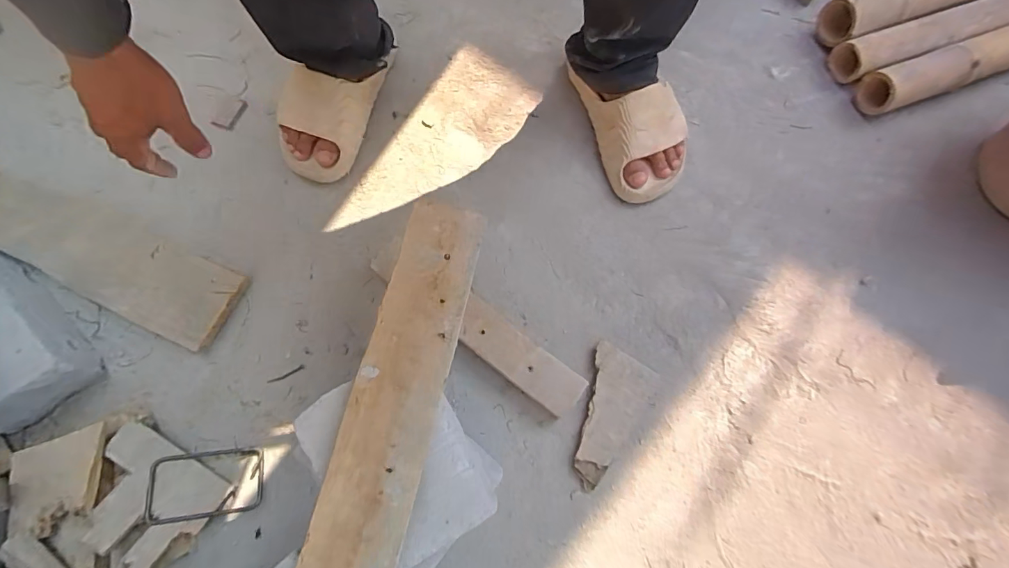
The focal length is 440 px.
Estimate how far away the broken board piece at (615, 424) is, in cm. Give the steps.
Opposite edges: (616, 347), (588, 490)
Real span ~ 18.6 cm
Apparent span = sqrt((616 - 588)**2 + (490 - 347)**2) = 146 px
Depth = focal length * real span / apparent span = 440 * 18.6 / 146 = 56.1 cm
